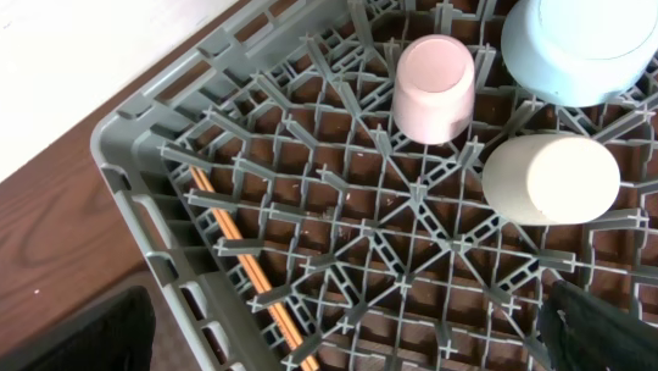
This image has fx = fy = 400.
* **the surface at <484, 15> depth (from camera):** 37.3 cm.
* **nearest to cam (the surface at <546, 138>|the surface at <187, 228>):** The surface at <546, 138>.
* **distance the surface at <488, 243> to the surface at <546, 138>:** 12.3 cm.
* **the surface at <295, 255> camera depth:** 39.0 cm.
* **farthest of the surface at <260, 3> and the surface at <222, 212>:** The surface at <222, 212>.
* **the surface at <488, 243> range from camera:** 35.5 cm.
